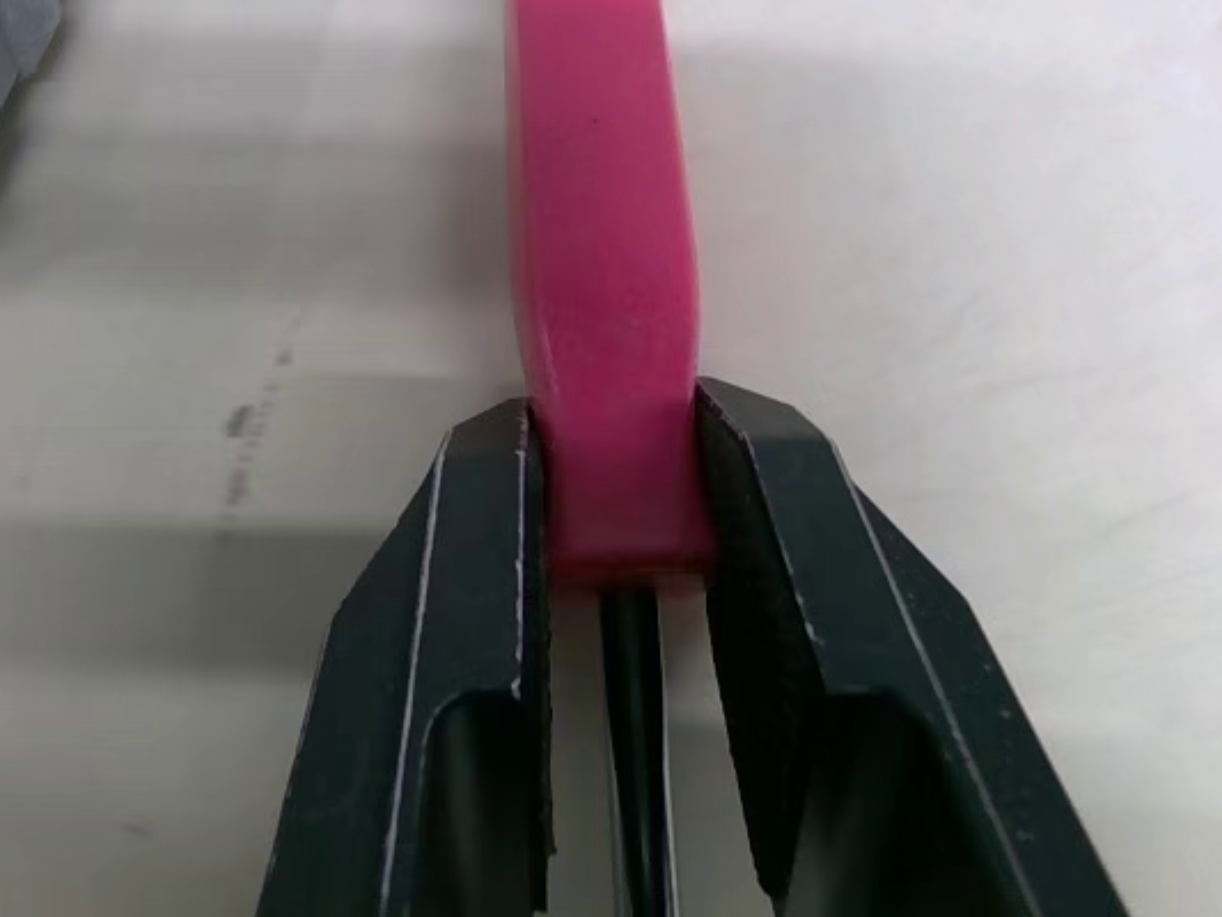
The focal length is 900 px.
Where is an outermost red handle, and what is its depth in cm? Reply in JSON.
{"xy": [604, 276], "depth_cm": 9.5}
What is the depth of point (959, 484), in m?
0.10
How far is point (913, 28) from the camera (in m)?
0.14
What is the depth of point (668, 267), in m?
0.10
